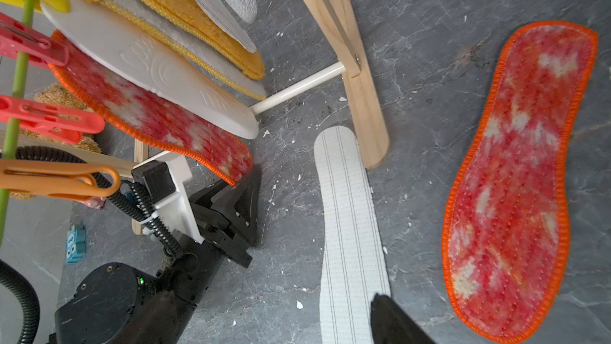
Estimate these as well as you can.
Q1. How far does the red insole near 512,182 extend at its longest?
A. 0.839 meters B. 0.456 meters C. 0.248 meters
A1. C. 0.248 meters

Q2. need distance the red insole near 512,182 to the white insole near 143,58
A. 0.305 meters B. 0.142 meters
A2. A. 0.305 meters

